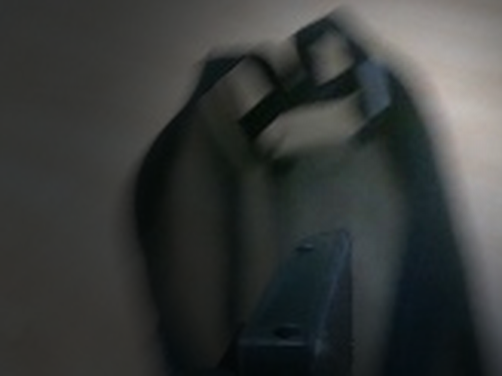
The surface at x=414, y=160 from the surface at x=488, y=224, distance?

approx 0.065m

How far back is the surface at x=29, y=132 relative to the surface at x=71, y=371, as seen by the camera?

0.140m farther.

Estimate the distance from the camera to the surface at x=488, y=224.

Maybe 0.244m.

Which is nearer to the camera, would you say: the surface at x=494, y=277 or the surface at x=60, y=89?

Pretty sure it's the surface at x=494, y=277.

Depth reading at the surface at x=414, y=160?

Maybe 0.200m.

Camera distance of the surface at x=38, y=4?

About 0.533m from the camera.

